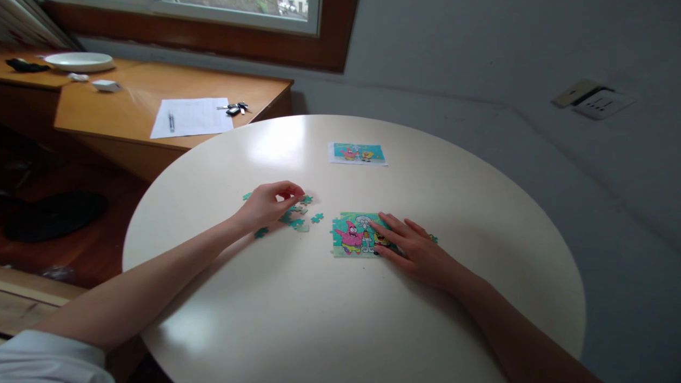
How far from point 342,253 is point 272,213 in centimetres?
13.4

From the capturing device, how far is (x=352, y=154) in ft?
1.463

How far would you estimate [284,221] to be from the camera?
0.925 feet

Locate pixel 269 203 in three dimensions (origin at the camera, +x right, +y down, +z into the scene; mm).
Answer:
(-97, 21, 225)

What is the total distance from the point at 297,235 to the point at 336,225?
0.068 meters

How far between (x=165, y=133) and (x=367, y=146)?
1.818 ft

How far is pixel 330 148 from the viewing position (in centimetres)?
45.0

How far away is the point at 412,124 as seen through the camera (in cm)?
115.1

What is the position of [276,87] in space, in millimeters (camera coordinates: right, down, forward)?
(-284, -610, 748)

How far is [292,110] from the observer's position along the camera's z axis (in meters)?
0.984

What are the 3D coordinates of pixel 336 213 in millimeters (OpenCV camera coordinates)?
(-8, 53, 315)

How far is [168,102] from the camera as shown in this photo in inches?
20.52

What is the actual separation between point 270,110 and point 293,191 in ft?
1.946

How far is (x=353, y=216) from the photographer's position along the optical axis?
1.041 feet

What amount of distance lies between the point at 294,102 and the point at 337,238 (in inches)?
41.16

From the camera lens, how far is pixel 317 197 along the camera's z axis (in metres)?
0.330

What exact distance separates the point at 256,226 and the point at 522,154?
1341 millimetres

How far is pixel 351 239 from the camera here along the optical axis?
28.4 cm
